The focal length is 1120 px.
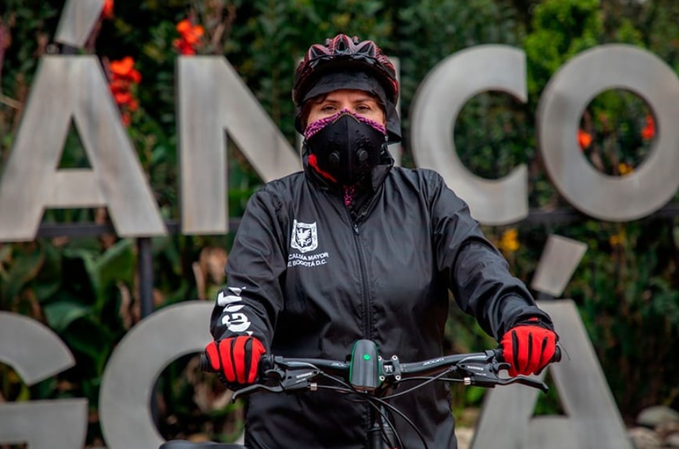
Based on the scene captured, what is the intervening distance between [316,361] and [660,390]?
217 inches

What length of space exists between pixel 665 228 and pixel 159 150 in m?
3.27

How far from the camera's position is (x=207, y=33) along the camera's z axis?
6715mm

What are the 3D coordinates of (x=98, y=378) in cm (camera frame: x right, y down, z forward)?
(-134, 86, 621)

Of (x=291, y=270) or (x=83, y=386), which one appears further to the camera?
(x=83, y=386)

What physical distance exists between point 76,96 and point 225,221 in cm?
95

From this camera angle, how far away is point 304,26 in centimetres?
700

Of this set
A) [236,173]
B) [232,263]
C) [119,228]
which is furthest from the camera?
[236,173]

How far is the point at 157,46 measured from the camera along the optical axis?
7332 millimetres

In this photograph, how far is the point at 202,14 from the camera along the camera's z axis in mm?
6859

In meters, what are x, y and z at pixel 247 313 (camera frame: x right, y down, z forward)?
(-0.21, 0.20, 2.53)

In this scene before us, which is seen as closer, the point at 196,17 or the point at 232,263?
the point at 232,263

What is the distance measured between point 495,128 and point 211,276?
7.15ft

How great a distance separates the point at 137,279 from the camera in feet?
21.3

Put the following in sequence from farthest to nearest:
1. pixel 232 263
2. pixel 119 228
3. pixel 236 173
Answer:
pixel 236 173
pixel 119 228
pixel 232 263

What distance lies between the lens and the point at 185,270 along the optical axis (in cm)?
657

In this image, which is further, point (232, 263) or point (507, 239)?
point (507, 239)

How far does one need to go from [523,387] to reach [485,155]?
1.98 meters

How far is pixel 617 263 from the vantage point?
7.37 m

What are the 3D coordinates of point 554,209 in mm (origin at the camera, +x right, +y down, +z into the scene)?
(1240, -89, 6453)

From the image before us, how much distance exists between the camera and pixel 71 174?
5.41 meters

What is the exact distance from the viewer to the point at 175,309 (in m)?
5.55

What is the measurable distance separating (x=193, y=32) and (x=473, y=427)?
292 centimetres
